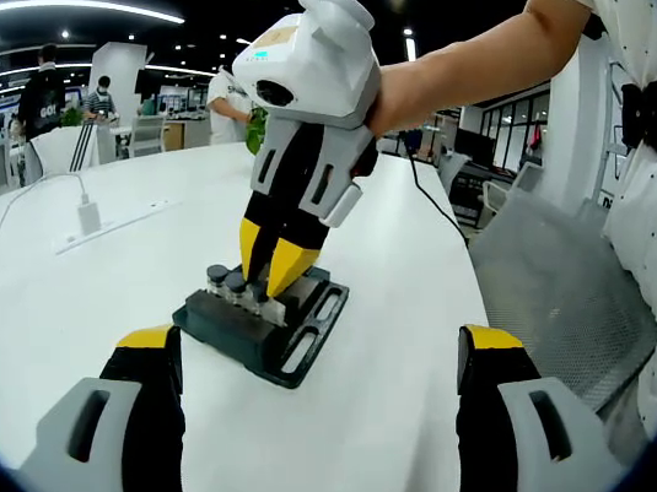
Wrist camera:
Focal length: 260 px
point [300, 125] depth (from camera) (millimeters) = 169
the vise at [312, 333] vs point [243, 109] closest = vise at [312, 333]
distance point [334, 92] to the vise at [312, 333] (millimeters) = 212
